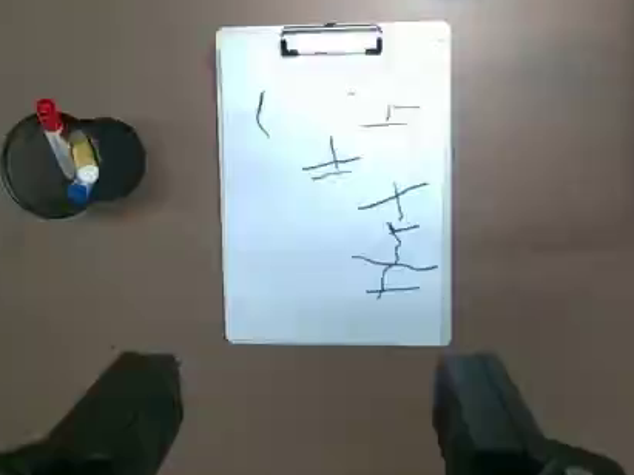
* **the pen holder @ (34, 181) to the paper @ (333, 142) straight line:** 27.0 cm.
